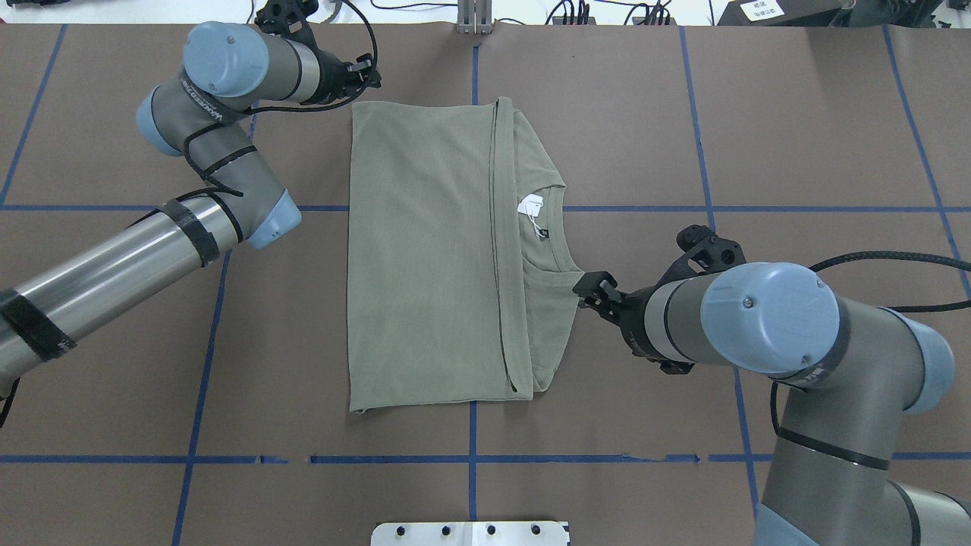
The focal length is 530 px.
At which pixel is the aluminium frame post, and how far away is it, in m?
(474, 17), 0.991 m
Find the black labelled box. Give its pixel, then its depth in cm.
(753, 13), 110.0 cm
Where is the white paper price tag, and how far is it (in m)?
(531, 205), 0.897 m
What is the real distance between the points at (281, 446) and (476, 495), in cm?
28.8
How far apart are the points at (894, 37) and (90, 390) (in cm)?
153.8
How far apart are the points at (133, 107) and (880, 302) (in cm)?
132.8
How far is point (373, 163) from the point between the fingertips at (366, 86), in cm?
12.5
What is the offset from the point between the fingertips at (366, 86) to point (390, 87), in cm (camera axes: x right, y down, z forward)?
1.8, -3.9, 12.0
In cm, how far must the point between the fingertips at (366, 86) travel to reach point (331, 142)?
13.1
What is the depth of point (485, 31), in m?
1.021
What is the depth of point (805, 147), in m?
0.944
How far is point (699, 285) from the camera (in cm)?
42.1
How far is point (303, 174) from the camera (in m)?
0.922
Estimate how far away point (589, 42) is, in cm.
102.9
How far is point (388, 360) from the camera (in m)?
0.793
